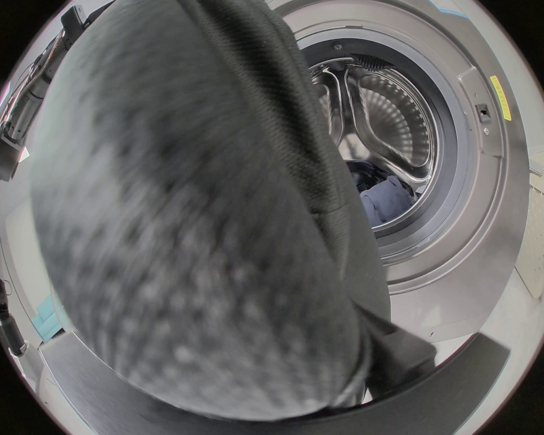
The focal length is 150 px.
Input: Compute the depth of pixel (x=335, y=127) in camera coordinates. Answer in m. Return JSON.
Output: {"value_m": 0.367}
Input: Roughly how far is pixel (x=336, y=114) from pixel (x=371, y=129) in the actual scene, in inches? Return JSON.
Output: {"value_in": 4.3}
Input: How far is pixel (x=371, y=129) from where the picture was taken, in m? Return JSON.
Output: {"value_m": 0.320}
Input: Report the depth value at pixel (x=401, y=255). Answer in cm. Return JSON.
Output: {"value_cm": 16.3}
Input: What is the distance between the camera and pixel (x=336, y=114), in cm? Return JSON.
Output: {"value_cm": 35.2}
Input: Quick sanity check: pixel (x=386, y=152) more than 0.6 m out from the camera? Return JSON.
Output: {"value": false}
